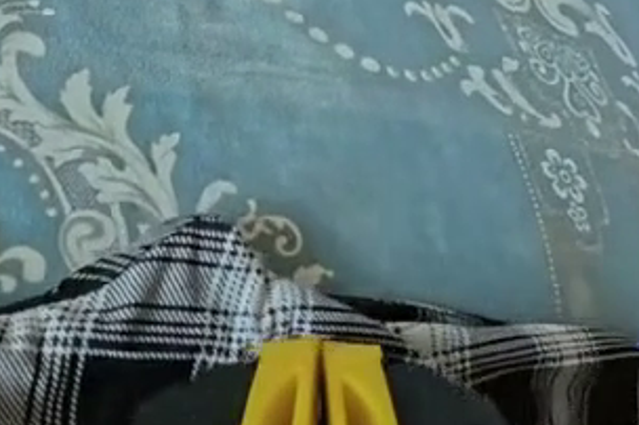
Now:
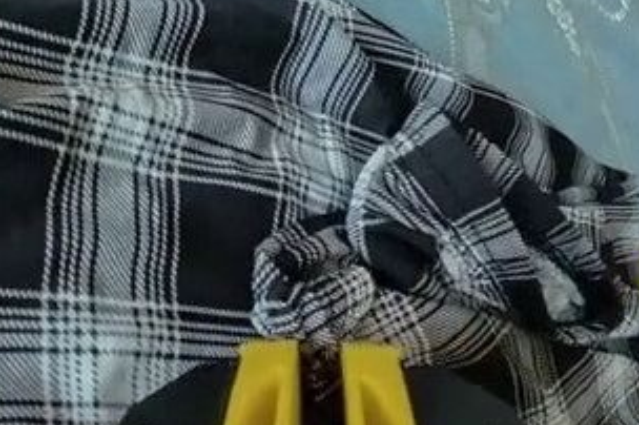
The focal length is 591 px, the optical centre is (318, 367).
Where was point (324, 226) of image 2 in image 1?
out of view
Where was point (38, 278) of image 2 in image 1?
out of view
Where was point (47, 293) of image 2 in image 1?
out of view
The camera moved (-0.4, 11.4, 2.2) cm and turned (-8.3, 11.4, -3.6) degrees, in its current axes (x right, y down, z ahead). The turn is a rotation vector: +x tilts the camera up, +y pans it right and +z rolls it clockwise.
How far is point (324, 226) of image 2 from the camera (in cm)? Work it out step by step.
In image 1: out of view, so can't triangulate
Depth ≈ 23.3 cm
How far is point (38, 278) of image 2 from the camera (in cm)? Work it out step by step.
In image 1: out of view, so can't triangulate
Depth ≈ 16.5 cm
